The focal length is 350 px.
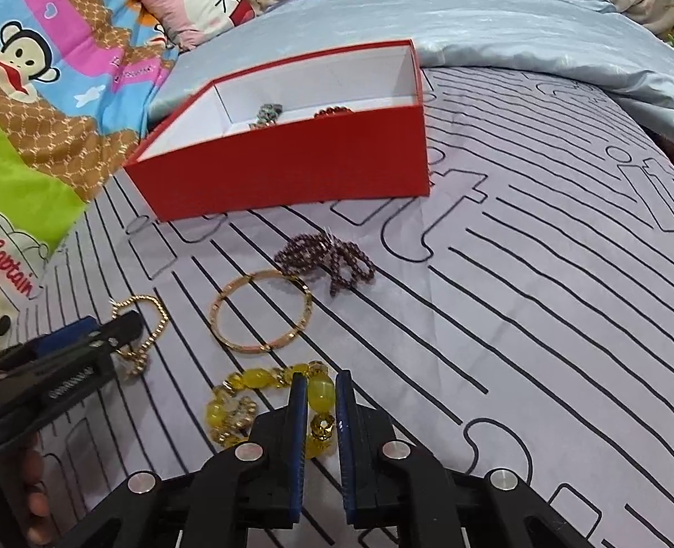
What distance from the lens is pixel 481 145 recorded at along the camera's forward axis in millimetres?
247

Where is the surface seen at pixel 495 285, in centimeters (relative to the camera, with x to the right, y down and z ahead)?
(8.3, 0.5, 16.9)

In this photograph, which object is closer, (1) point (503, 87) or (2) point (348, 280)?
(2) point (348, 280)

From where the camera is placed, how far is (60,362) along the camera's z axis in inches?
4.49

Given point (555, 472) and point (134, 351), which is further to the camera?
point (134, 351)

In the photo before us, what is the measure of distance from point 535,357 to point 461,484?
0.321 ft

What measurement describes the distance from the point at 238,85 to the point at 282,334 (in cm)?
30.8

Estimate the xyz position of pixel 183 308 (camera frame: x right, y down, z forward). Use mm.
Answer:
(-98, 21, 208)

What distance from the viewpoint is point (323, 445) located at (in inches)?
5.32

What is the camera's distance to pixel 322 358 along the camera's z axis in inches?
6.59

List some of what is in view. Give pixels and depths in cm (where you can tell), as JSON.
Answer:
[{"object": "light blue quilt", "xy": [544, 34]}, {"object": "gold bangle", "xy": [263, 317]}, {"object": "dark purple bead bracelet", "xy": [328, 257]}, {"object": "yellow bead bracelet", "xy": [258, 403]}, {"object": "red box", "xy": [296, 168], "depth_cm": 21.8}]

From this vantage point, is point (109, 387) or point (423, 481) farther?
point (109, 387)

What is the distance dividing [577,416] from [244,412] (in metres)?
0.155

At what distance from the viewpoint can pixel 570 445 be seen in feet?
0.363

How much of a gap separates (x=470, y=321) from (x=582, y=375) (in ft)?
0.210

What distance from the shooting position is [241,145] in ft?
0.679

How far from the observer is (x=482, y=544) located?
2.11 inches

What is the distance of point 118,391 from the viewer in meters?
0.178
